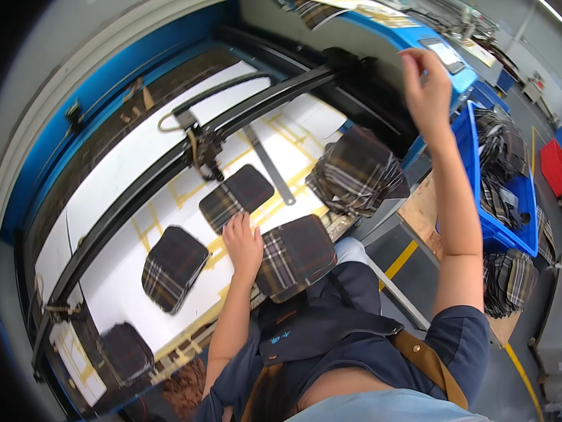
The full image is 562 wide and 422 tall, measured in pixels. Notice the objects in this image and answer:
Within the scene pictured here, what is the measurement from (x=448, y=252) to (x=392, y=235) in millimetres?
1033

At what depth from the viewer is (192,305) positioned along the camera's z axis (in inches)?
18.60

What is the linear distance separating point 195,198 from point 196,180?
6.9 centimetres

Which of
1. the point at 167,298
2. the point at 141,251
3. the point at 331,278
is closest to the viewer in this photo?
the point at 167,298

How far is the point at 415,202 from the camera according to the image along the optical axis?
1.877 ft

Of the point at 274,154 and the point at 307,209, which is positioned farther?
the point at 274,154

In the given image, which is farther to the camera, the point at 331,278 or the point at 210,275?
the point at 331,278

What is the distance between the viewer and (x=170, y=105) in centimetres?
68.2

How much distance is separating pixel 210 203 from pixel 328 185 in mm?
318

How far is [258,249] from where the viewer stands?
1.637ft

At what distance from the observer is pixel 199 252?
1.663 ft

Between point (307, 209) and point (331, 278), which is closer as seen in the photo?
point (307, 209)

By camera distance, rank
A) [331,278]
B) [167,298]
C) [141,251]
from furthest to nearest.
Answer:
[331,278], [141,251], [167,298]

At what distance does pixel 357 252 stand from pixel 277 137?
49.2 cm

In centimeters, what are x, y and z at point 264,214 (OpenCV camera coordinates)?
(-4.3, 0.9, 55.7)

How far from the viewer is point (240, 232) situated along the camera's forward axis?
50.2cm

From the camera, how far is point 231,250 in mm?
498

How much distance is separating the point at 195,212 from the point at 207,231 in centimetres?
6.9

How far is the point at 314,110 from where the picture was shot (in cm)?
66.1

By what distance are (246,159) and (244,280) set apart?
33.9cm

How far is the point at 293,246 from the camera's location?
0.509 m

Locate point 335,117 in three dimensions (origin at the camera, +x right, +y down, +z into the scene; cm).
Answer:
(17.1, -30.6, 63.9)

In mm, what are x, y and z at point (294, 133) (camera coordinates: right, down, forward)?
(39, -240, 641)
